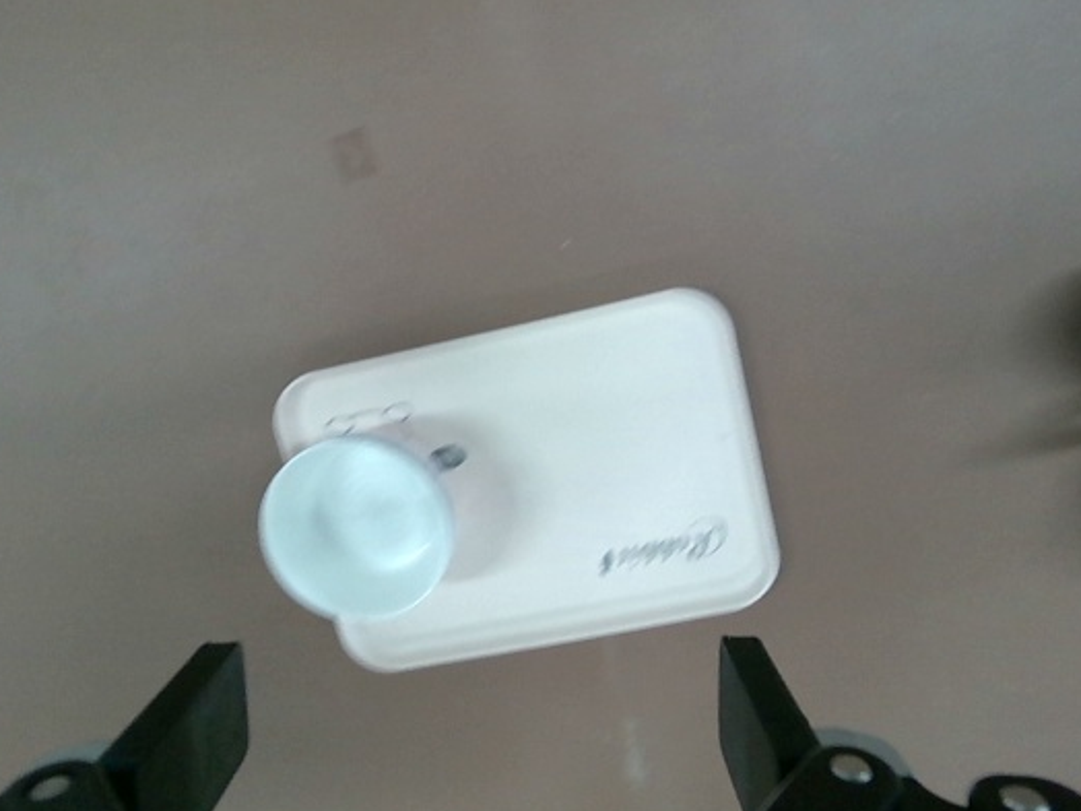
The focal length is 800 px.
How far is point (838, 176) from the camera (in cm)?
48.5
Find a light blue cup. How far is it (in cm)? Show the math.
Location: (359, 525)
Opposite edges: (258, 526), (452, 526)
Apparent size = 452 - 258 = 194 px
Real size ≈ 12.2 cm
Depth = focal length * real size / apparent size = 800 * 12.2 / 194 = 50.3 cm
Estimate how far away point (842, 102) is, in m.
0.476
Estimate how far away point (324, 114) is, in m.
0.504
